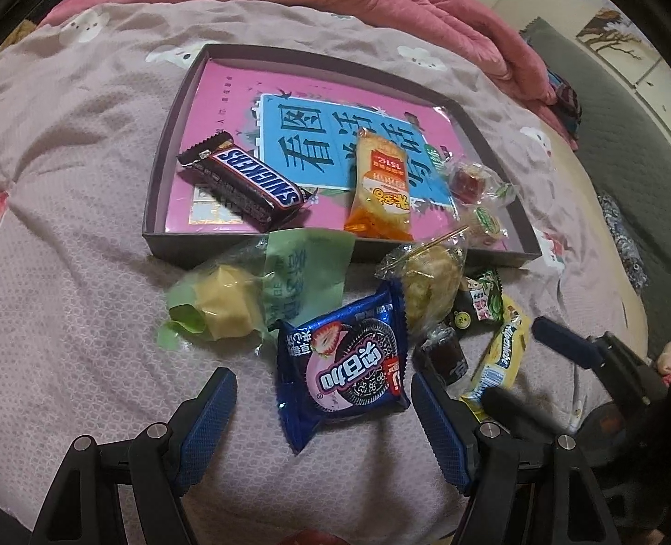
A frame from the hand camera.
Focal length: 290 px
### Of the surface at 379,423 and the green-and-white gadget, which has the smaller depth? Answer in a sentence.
This image doesn't seem to have a green-and-white gadget in it.

### If you stretched a string from the blue Oreo pack near 349,366 straight to the surface at 539,112, how long would it be? Tell me briefly.
About 1434 millimeters, straight-line.

### Check: the dark tray near 157,174 nearer than 76 millimeters to camera?
No.

### Depth estimate for the orange cracker pack, please. Answer in a sentence.
That's 170 millimeters.

### So is the surface at 285,303 further from the camera than 69 millimeters, would you say?
Yes.

